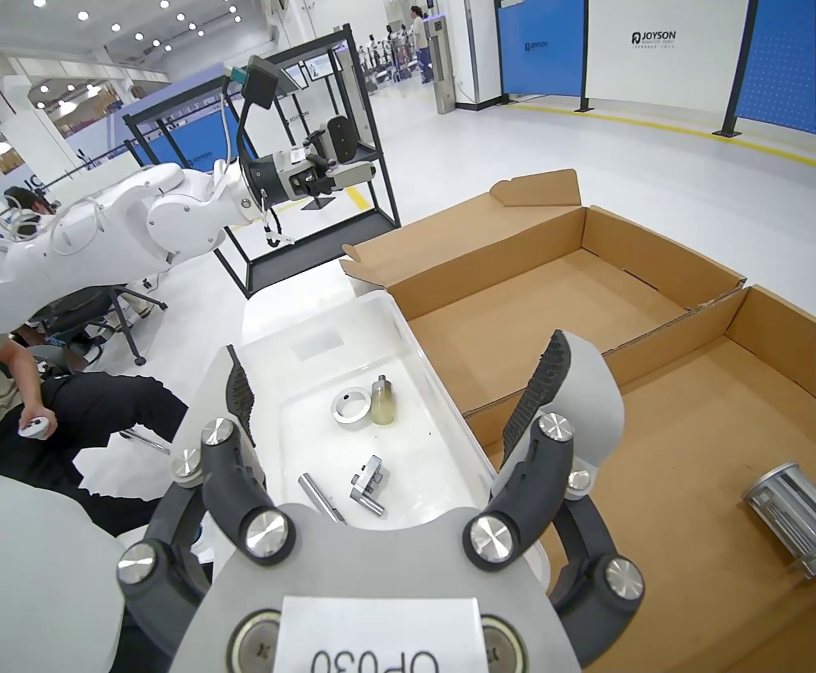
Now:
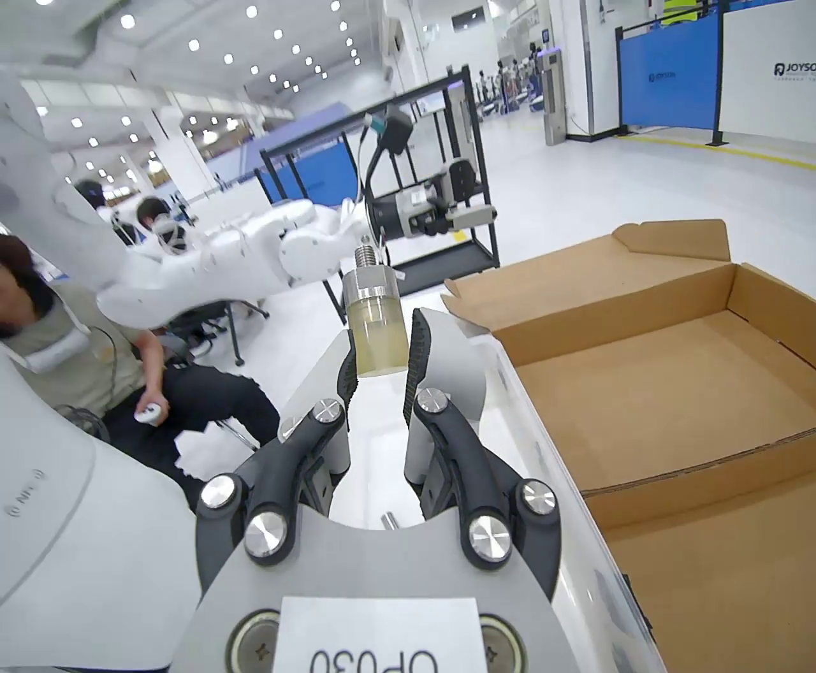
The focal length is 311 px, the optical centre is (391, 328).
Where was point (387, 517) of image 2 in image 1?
[304, 479]
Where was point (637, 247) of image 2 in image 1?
[509, 202]
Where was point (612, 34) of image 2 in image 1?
[491, 2]
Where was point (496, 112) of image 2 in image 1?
[390, 79]
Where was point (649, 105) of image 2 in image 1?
[527, 73]
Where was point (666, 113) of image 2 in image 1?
[542, 82]
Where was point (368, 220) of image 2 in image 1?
[245, 182]
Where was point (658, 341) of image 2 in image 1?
[528, 280]
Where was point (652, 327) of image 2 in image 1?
[524, 270]
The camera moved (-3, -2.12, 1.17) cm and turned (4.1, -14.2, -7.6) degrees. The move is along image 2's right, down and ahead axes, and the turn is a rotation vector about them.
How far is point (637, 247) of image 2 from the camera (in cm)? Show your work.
Same point in image 1: (509, 202)
Lens distortion: too large to triangulate
Depth: about 51.0 cm
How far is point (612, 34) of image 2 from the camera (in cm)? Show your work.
Same point in image 1: (491, 2)
Lens distortion: too large to triangulate
Depth: about 277.6 cm
